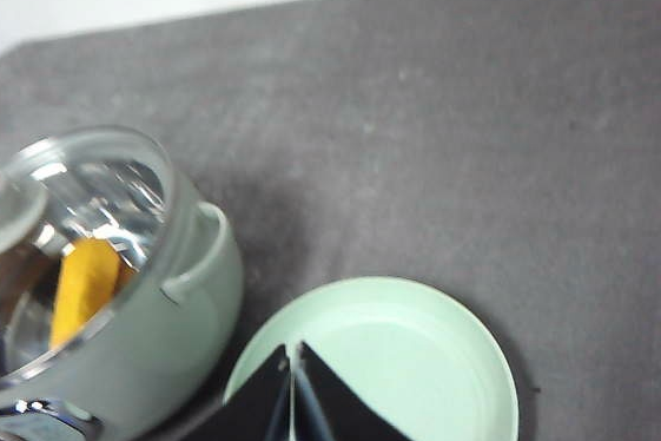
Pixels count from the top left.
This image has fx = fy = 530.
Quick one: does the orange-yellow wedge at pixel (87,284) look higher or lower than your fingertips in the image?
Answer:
The orange-yellow wedge at pixel (87,284) is higher in the image.
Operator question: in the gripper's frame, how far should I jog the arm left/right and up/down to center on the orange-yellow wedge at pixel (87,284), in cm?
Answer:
The gripper should go 16.5cm left and 10.6cm down.
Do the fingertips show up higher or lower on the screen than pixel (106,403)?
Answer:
The fingertips are higher in the picture.
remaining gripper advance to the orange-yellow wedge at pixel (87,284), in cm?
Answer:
27.7cm ahead.
